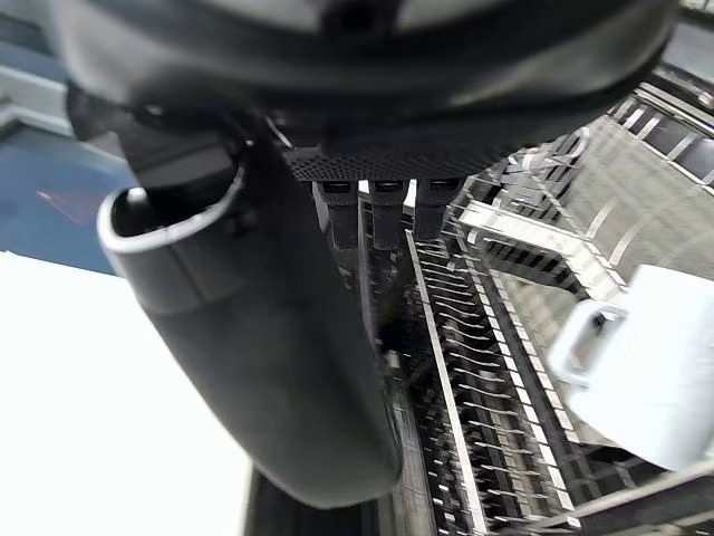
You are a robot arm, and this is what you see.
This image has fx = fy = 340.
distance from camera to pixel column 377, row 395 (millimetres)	78
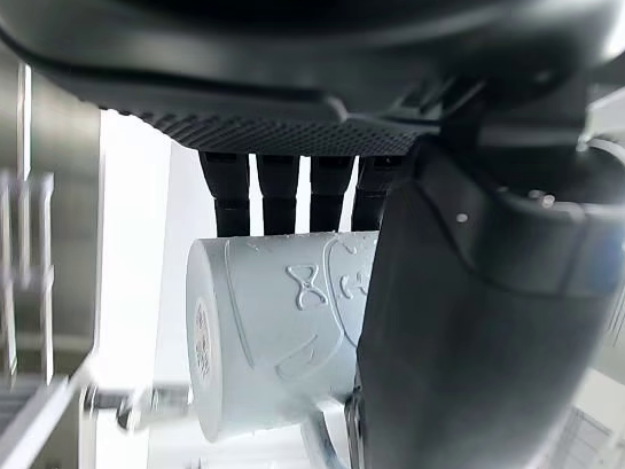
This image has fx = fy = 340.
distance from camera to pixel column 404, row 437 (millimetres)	62
